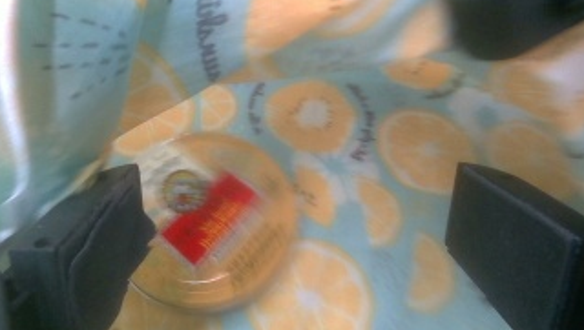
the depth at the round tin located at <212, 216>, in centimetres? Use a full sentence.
The range from the camera to the round tin located at <212, 216> is 16.6 cm.
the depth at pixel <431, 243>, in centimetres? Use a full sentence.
The range from the camera to pixel <431, 243> is 18.0 cm.
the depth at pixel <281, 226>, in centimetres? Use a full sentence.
The range from the camera to pixel <281, 226> is 17.0 cm.
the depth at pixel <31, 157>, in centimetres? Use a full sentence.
The range from the camera to pixel <31, 157> is 7.2 cm.
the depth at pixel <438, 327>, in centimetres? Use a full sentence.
The range from the camera to pixel <438, 327> is 16.3 cm.
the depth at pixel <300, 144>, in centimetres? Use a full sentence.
The range from the camera to pixel <300, 144> is 19.4 cm.
